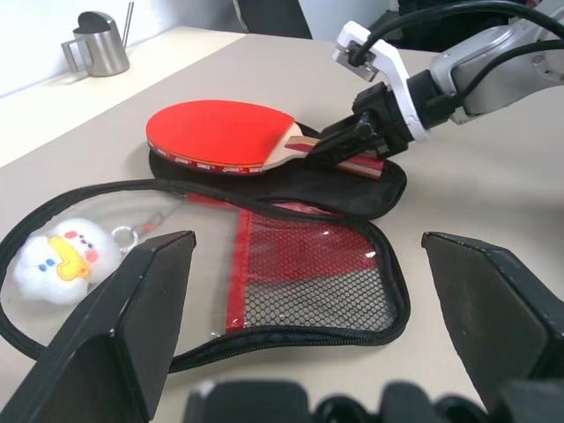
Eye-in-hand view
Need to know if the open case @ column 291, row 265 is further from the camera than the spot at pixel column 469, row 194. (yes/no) No
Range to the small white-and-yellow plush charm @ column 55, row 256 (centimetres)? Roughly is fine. Around 22 centimetres
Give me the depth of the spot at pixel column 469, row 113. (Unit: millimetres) Around 281 millimetres
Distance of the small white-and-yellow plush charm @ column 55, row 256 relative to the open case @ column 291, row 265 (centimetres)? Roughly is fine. Around 16 centimetres
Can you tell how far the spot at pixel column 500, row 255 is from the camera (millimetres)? Around 74 millimetres
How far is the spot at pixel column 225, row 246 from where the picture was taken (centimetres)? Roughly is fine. Around 28 centimetres
